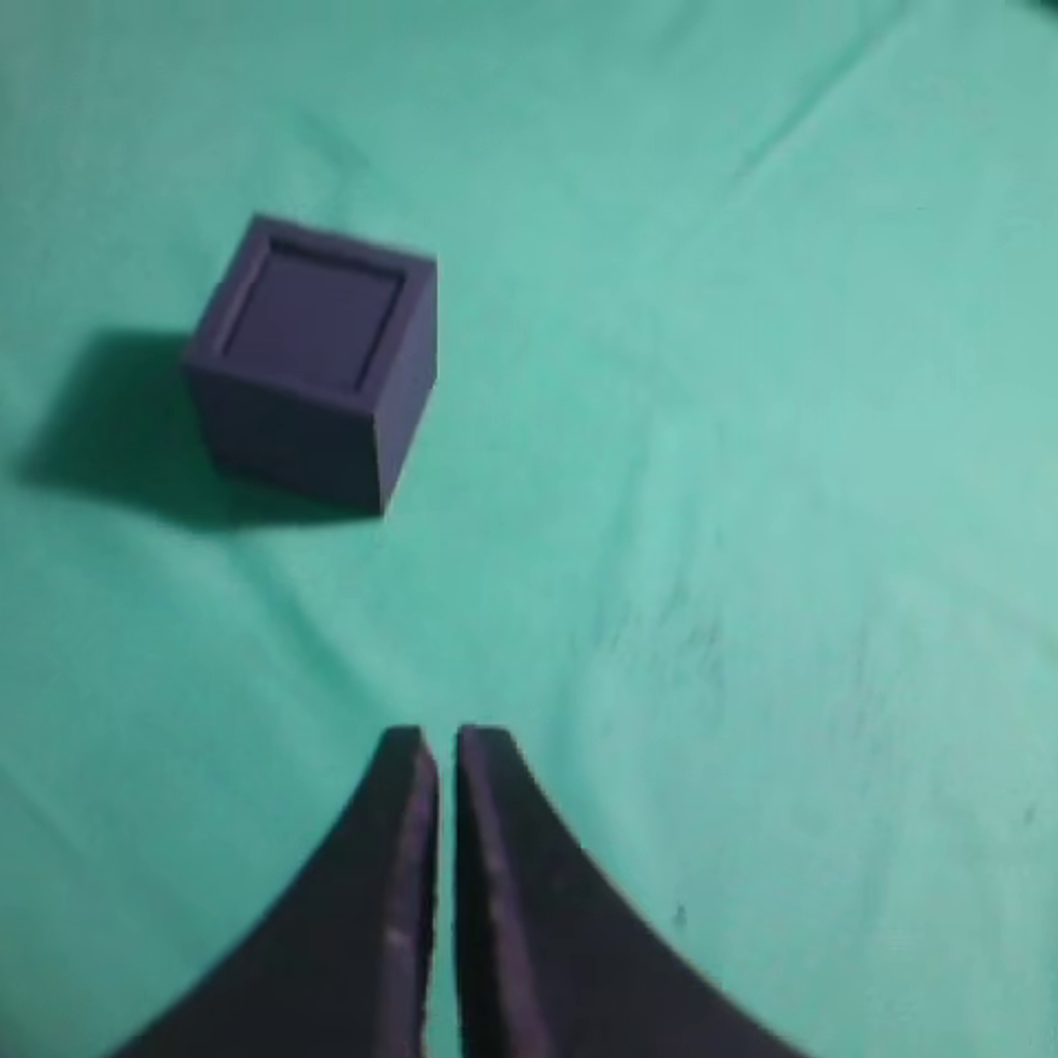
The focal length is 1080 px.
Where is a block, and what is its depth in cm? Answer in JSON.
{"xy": [310, 316], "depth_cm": 42.6}
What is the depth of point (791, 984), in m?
0.39
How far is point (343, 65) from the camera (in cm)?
60.6
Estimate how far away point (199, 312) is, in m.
0.52
